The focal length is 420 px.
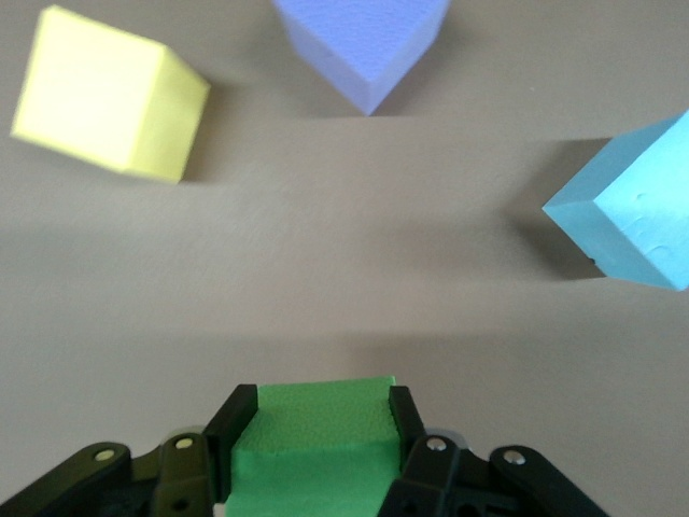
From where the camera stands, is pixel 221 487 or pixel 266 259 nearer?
pixel 221 487

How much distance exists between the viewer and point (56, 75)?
20.2 centimetres

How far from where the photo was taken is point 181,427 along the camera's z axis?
27.8 cm

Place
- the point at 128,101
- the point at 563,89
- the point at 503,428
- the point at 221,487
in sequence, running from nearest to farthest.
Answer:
the point at 221,487 → the point at 128,101 → the point at 563,89 → the point at 503,428

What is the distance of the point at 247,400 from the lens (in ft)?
0.484

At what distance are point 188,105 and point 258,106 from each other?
41mm

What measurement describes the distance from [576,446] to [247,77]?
31.4cm

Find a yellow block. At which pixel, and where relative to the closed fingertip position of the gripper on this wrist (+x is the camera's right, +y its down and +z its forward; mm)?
(109, 92), offset (-106, -146, 37)

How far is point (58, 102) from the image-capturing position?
0.203m

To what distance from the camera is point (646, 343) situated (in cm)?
26.0

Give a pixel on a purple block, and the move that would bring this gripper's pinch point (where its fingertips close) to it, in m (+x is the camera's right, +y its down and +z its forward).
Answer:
(366, 44), offset (0.019, -0.164, 0.029)

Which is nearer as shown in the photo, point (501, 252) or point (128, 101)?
point (128, 101)

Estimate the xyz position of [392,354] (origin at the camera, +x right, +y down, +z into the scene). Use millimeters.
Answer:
(28, 59, 267)

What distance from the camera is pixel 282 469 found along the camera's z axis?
0.127 meters

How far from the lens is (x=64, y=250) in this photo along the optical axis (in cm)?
27.1

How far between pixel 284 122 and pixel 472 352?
0.186 m

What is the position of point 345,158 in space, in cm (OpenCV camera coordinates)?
(-0.2, -6.4, 25.8)

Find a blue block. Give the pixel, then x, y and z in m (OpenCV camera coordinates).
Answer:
[635, 204], at (0.136, -0.028, 0.195)

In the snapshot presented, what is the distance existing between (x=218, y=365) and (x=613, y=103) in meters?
0.294

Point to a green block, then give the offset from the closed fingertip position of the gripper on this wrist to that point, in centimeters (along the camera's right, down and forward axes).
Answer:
(311,431), offset (-0.1, -0.8, -2.9)

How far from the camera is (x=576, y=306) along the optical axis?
25.9 cm
